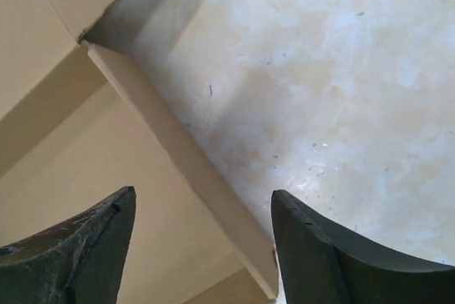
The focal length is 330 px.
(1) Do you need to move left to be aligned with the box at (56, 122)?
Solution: yes
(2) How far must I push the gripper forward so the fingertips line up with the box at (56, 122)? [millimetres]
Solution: About 99 mm along the axis.
